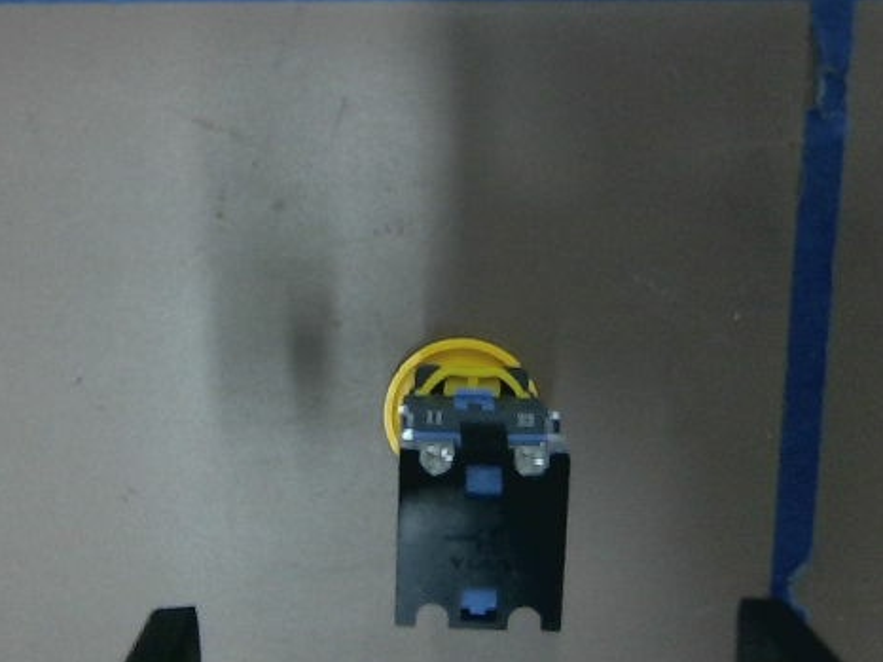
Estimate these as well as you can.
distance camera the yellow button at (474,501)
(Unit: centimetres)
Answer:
15.1
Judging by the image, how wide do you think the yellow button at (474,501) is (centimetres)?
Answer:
2.9
